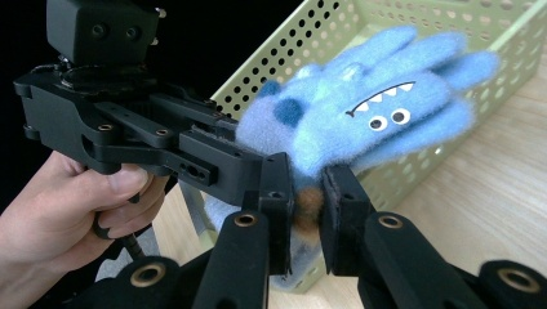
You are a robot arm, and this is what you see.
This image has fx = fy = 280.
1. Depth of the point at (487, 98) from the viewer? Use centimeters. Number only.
20.1
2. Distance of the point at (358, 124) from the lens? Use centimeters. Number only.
9.2
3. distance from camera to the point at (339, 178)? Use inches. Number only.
3.4
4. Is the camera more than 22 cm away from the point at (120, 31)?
no
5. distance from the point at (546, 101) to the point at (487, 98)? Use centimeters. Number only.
4.9
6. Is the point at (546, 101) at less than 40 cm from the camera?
yes
